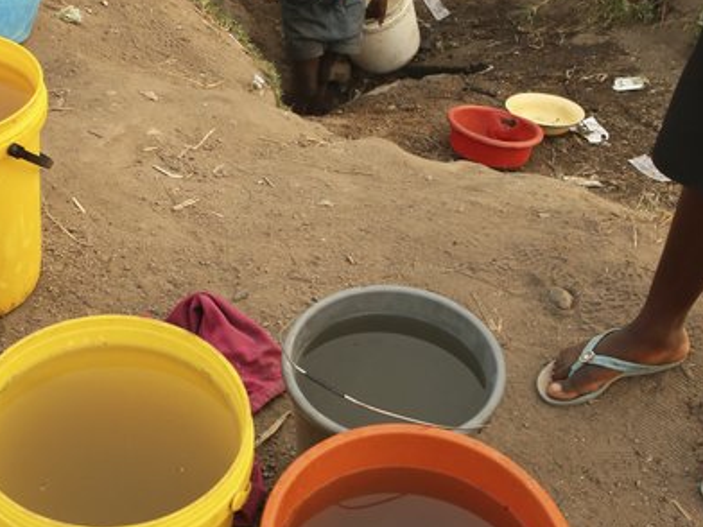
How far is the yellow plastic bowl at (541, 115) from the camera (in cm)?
459.4
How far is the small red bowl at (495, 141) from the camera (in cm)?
429.3
